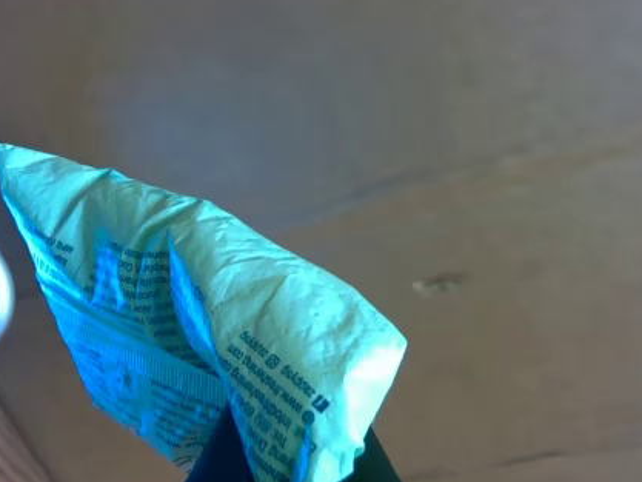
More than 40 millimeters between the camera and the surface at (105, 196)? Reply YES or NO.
YES.

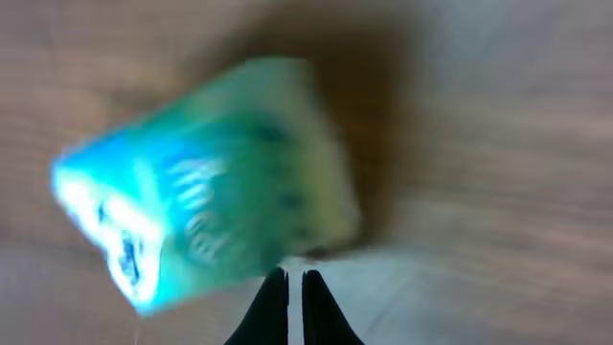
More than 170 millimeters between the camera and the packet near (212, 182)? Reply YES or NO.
NO.

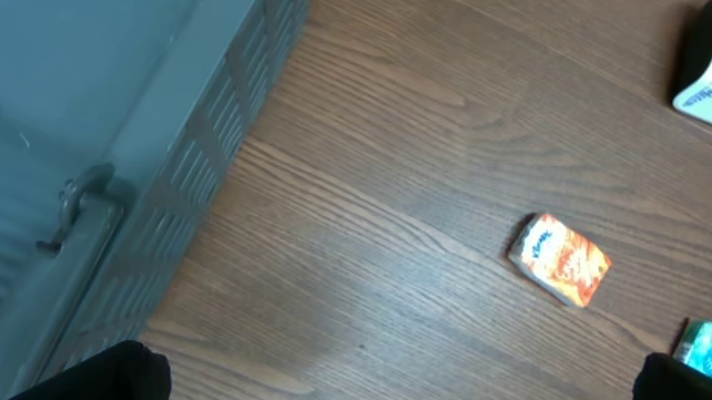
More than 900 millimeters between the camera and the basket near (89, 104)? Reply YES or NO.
NO.

